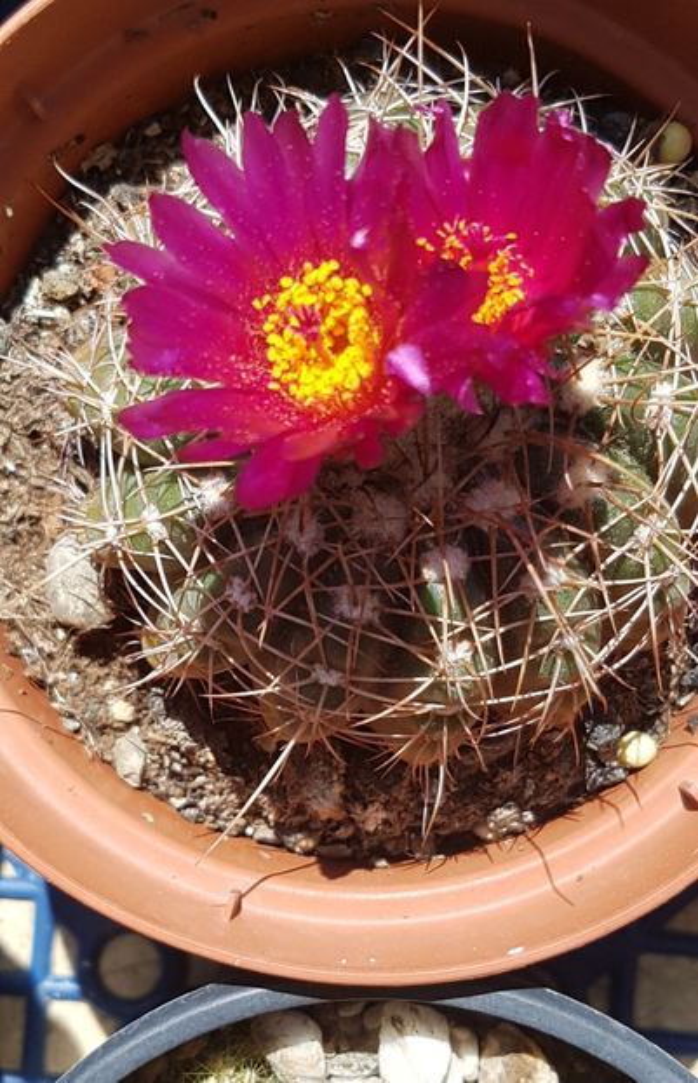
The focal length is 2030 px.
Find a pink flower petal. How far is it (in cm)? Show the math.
Position in the image: (329, 174)
Edge pixels: (326, 242), (333, 94)
Size in the image = sqrt((333 - 326)^2 + (242 - 94)^2) = 148 px
Physical size: about 1.9 cm
Depth = focal length * physical size / size in the image = 2030 * 1.9 / 148 = 26.1 cm
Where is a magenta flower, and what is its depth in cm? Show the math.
Position in the image: (277, 303)
Edge pixels: (246, 505), (333, 98)
Size in the image = sqrt((333 - 246)^2 + (505 - 98)^2) = 416 px
Physical size: about 5.2 cm
Depth = focal length * physical size / size in the image = 2030 * 5.2 / 416 = 25.4 cm
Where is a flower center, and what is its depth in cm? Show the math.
Position in the image: (319, 336)
Edge pixels: (310, 263), (329, 411)
Size in the image = sqrt((329 - 310)^2 + (411 - 263)^2) = 149 px
Physical size: about 1.9 cm
Depth = focal length * physical size / size in the image = 2030 * 1.9 / 149 = 25.9 cm
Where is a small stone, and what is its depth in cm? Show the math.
Position in the image: (73, 585)
Edge pixels: (58, 538), (87, 627)
Size in the image = sqrt((87 - 58)^2 + (627 - 538)^2) = 94 px
Physical size: about 1.5 cm
Depth = focal length * physical size / size in the image = 2030 * 1.5 / 94 = 32.4 cm
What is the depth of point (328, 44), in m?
0.349
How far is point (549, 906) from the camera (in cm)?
32.4
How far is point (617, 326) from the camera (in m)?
0.285
